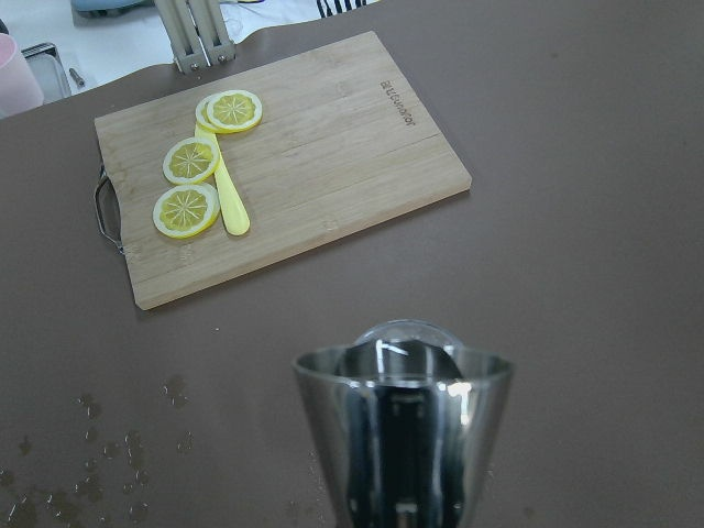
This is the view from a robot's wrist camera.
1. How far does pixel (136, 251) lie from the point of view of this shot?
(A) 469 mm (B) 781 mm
A
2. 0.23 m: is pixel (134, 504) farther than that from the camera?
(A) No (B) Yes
B
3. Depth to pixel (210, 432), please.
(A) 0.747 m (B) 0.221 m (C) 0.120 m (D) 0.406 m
D
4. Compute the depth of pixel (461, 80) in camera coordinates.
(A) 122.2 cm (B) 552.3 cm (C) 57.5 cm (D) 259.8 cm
C
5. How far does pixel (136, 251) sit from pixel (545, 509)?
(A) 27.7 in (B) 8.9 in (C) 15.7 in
C
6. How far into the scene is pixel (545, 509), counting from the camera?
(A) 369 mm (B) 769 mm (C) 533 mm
A
